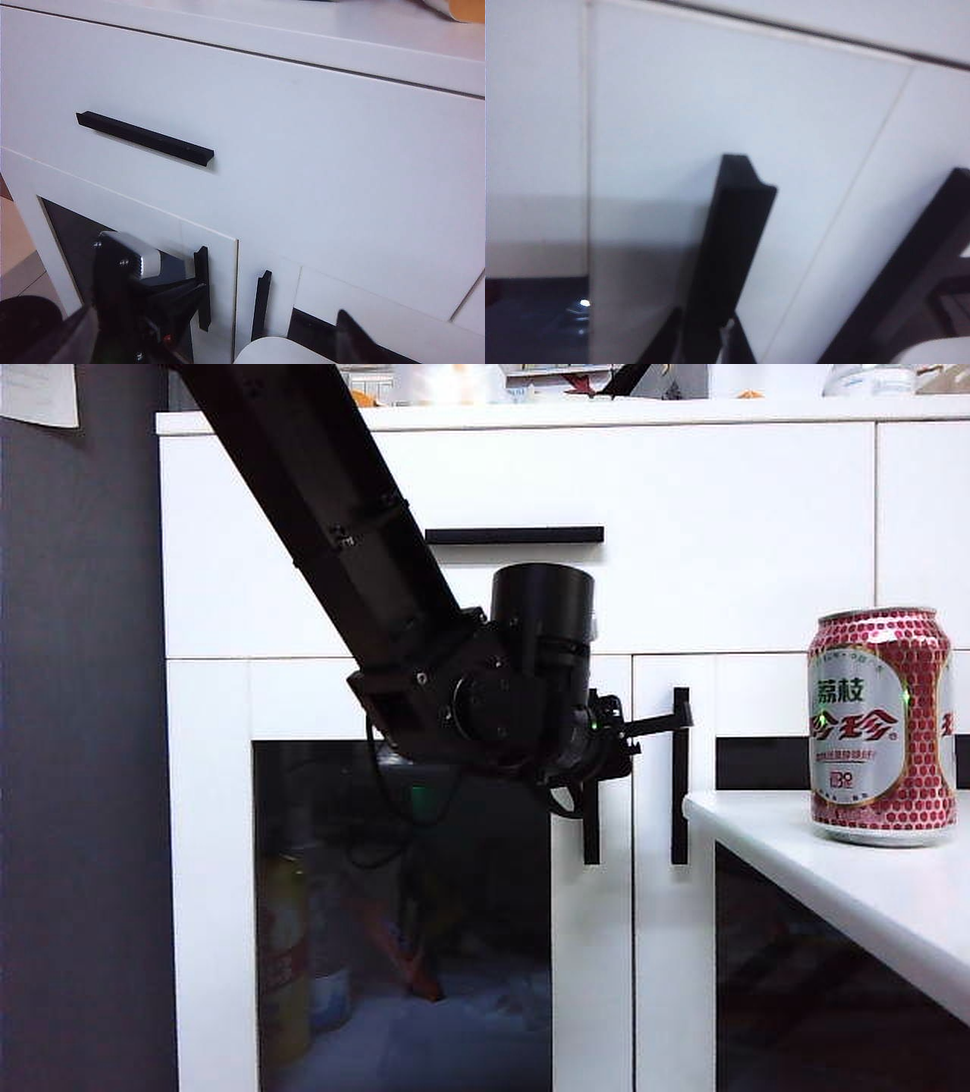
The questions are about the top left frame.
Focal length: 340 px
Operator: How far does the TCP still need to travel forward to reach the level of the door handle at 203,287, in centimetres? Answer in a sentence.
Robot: The door handle at 203,287 lies ahead of the gripper tips, along the gripper axis, by 20.9 cm.
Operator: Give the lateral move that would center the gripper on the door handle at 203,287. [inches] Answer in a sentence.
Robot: For the fingers to line up with the door handle at 203,287, the hand should shift 1.8 in to the left.
